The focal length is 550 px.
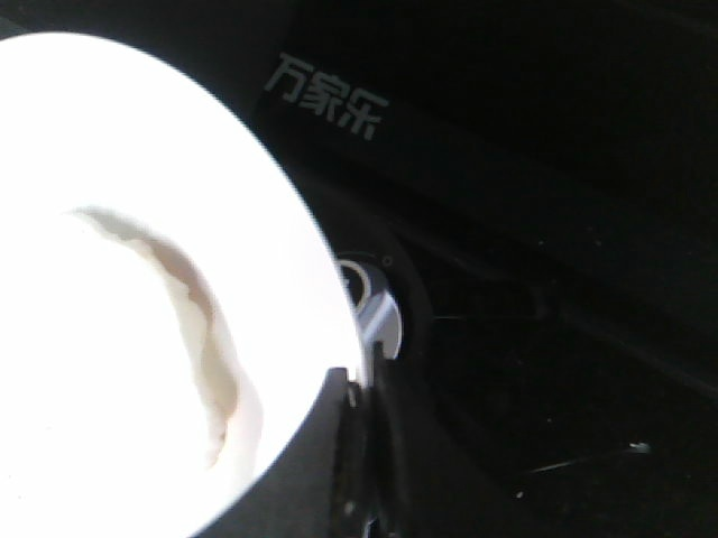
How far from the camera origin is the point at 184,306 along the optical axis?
0.432 feet

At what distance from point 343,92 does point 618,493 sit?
0.154 m

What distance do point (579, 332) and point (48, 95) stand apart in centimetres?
15.8

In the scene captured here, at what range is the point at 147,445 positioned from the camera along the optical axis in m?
0.136

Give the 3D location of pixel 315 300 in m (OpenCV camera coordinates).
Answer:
(-0.008, 0.010, 0.117)

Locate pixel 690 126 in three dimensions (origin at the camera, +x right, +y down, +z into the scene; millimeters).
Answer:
(102, -39, 169)

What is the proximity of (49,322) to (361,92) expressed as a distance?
0.391 ft

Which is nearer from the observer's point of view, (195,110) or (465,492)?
(465,492)

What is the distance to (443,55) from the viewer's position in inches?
7.30

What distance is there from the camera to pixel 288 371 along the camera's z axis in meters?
0.126

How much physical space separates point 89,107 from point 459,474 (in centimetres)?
11.2

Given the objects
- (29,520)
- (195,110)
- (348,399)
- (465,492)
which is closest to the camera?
(465,492)

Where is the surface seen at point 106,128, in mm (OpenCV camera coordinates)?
(-58, -30, 129)

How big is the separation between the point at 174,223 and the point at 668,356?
0.475ft

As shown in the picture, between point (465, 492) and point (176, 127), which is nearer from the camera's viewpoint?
point (465, 492)

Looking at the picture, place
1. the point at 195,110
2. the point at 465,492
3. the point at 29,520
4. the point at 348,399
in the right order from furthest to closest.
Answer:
the point at 29,520
the point at 195,110
the point at 348,399
the point at 465,492

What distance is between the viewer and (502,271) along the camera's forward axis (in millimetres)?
177

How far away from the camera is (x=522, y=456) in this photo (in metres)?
0.171

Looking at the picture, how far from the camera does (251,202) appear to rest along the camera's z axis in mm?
120

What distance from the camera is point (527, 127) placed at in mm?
178

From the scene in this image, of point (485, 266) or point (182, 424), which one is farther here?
point (485, 266)

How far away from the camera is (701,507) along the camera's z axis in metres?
0.159
